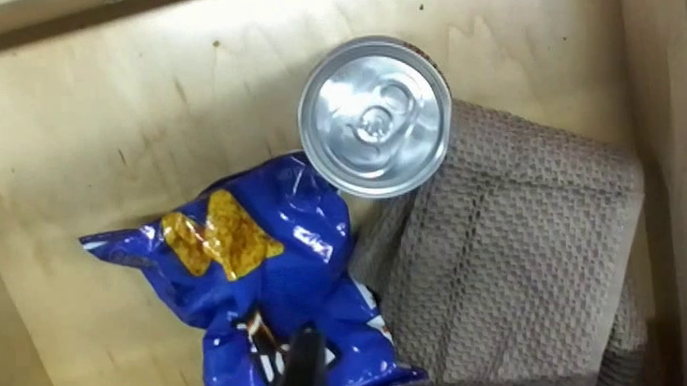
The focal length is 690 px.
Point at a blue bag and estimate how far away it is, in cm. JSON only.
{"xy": [240, 259], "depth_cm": 30.7}
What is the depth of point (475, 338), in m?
0.337
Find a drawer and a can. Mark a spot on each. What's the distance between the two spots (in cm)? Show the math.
Drawer: pixel (20, 102), depth: about 34.0 cm
Can: pixel (373, 111), depth: about 24.1 cm
Difference across the image: about 17.8 cm
Depth difference = 34.0 - 24.1 = 9.9 cm
Distance = sqrt(difference across the image^2 + depth difference^2) = sqrt(17.8^2 + 9.9^2) = 20.4 cm
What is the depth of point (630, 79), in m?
0.332
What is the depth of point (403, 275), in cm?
33.3
